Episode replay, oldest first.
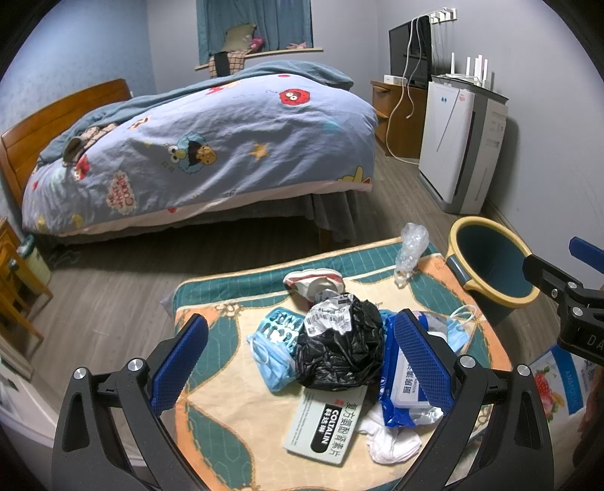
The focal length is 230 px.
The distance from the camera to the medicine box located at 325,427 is 204 mm.
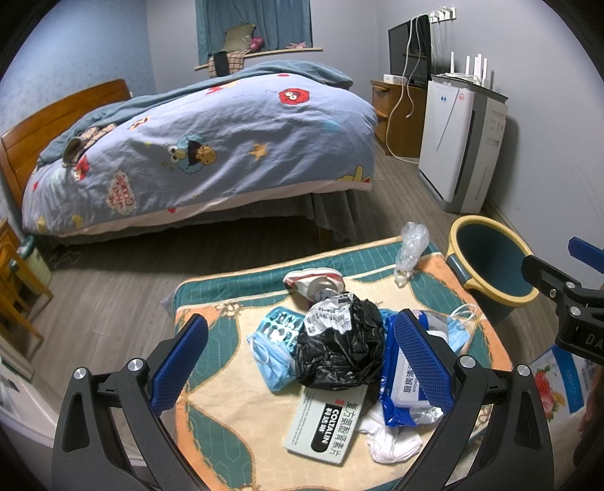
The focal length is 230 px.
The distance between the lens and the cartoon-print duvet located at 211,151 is 538 mm.
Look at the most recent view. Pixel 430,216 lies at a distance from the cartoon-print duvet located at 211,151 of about 873 mm.
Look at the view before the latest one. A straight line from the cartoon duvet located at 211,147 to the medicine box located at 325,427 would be 629 mm long.
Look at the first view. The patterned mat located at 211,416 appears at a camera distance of 234 mm.
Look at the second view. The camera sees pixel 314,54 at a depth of 2085 mm.
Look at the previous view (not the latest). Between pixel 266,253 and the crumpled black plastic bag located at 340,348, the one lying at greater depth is pixel 266,253.
